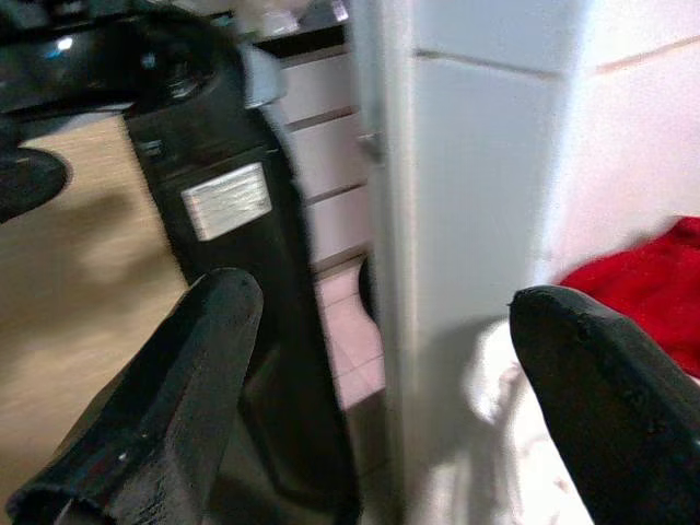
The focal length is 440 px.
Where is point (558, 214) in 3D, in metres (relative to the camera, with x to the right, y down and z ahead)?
(0.125, -0.025, 0.261)

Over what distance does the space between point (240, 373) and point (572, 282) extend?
25.7 cm

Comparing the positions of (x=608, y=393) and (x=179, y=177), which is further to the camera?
(x=179, y=177)

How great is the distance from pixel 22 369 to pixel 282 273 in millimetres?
217

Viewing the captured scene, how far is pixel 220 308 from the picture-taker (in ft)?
0.27

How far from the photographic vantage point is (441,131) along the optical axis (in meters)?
0.31

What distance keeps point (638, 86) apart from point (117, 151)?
327mm

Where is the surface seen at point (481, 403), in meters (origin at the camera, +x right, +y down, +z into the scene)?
(0.077, 0.084, 0.253)

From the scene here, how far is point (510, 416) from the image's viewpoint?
23.0cm

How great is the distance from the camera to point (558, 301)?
85 millimetres

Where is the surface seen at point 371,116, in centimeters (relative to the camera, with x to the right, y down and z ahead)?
(1.8, -11.2, 35.1)

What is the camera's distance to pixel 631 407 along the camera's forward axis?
6.4 cm

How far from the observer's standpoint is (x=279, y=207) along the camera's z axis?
1.314 feet

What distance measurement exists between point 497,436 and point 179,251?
268 mm

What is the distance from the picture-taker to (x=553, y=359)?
85 millimetres

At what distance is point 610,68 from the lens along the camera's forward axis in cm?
21.9

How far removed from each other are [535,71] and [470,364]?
0.17 meters

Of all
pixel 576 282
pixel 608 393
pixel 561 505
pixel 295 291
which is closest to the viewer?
pixel 608 393

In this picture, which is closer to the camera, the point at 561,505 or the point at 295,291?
the point at 561,505

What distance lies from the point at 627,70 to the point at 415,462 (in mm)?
538

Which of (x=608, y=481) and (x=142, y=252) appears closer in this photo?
(x=608, y=481)

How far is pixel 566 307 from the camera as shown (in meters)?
0.08

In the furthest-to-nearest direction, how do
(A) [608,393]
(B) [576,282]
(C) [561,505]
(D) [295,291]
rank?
(D) [295,291]
(B) [576,282]
(C) [561,505]
(A) [608,393]
